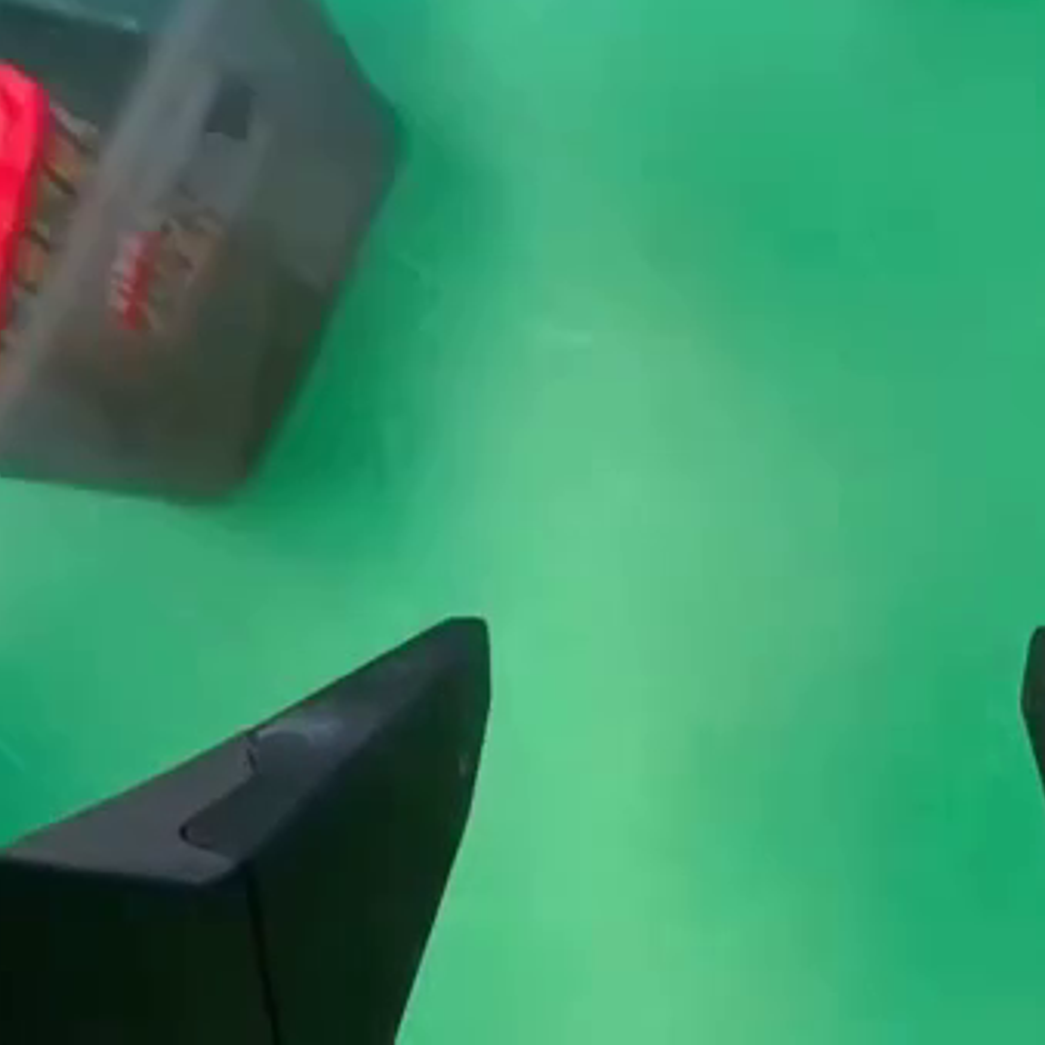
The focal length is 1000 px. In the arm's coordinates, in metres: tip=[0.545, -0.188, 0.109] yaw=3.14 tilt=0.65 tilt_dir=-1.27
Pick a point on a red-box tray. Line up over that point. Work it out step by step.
Red-box tray: pixel (164, 275)
Going straight down, the gripper lands at: (814, 723)
Error right in the picture: about -0.125 m
Error up in the picture: about 0.090 m
Picture right, in the arm's axes = (cos(yaw), sin(yaw)) = (cos(3.14), sin(3.14)) = (-1.000, 0.002)
Picture up, in the arm's axes = (-sin(yaw), cos(yaw)) = (-0.002, -1.000)
Move = error right * picture right + error up * picture up = -0.125 * (-1.000, 0.002) + 0.090 * (-0.002, -1.000) = (0.125, -0.090) m
Goal = tip + move = (0.545, -0.188) + (0.125, -0.090) = (0.670, -0.278) m
Length of the move = sqrt(0.125^2 + (-0.090)^2) = 0.154 m
Lined up to begin with (within 0.02 m)? 0.154 >= 0.02, so no
